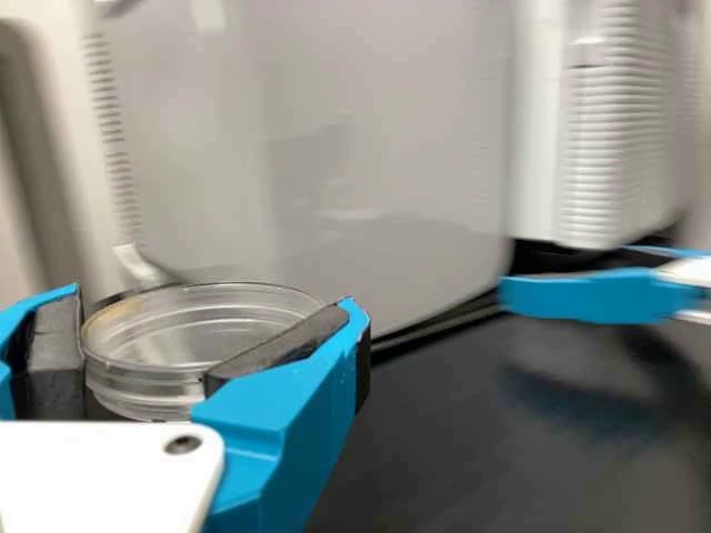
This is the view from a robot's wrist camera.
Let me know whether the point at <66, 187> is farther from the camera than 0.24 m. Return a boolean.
true
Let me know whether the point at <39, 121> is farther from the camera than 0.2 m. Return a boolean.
true
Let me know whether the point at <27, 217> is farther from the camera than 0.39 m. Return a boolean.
false
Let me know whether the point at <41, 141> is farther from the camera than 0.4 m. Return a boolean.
false
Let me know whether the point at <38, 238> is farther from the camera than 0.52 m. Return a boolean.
false
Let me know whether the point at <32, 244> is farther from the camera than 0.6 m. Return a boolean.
false
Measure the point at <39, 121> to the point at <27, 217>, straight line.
I'd say 0.059 m.
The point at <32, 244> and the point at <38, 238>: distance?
The distance is about 0.008 m.
